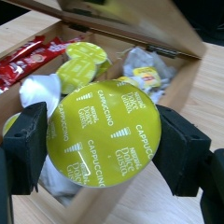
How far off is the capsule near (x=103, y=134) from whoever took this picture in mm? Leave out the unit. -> 78
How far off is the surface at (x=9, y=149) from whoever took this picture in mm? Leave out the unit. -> 60
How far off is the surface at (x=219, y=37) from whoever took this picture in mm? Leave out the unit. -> 1730
